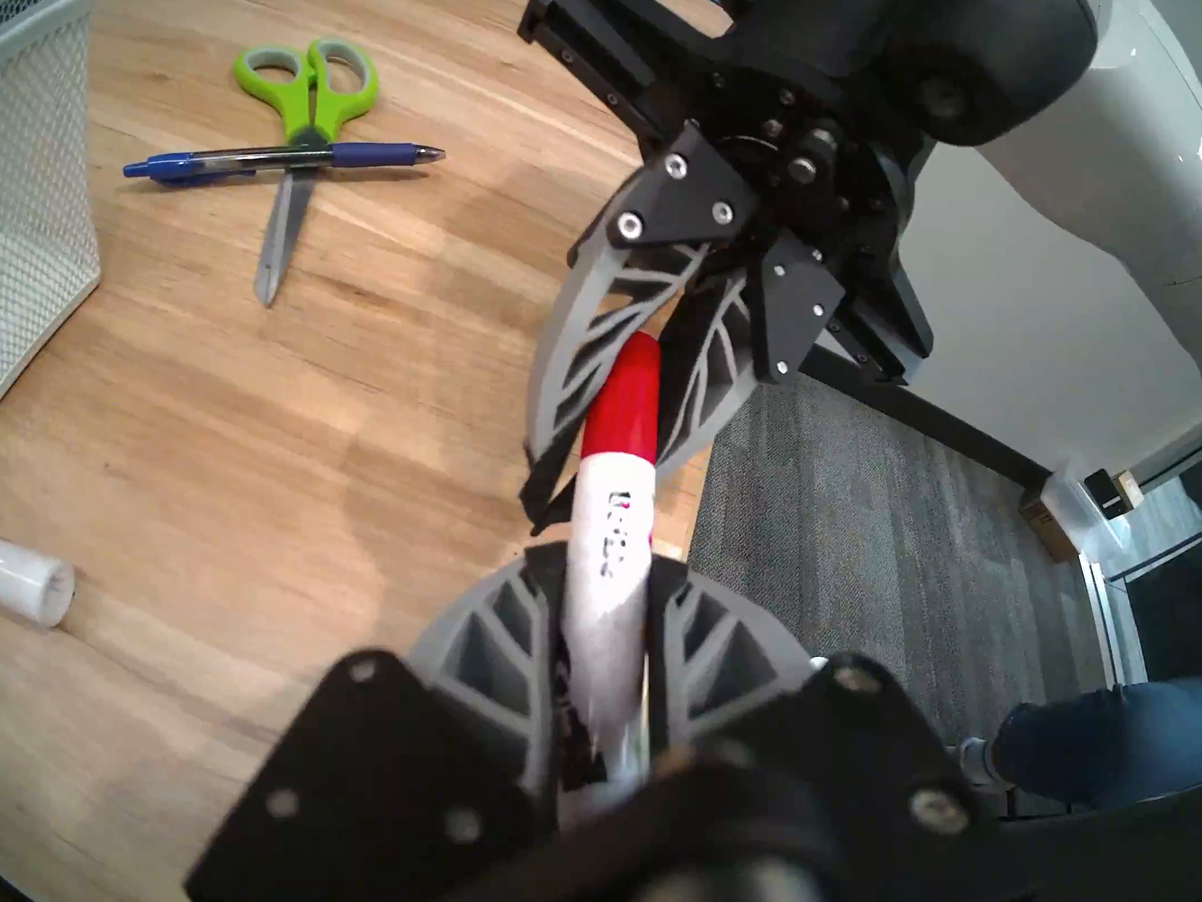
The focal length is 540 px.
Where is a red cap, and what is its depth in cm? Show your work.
Location: (623, 416)
Opposite edges: (597, 393), (658, 398)
Size in the image = √((658 - 597)² + (398 - 393)²) = 61 px
Physical size ≈ 1.4 cm
Distance = focal length × physical size / size in the image = 540 × 1.4 / 61 = 12.4 cm
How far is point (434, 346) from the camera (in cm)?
21.2
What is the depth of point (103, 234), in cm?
17.8
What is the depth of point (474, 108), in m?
0.319
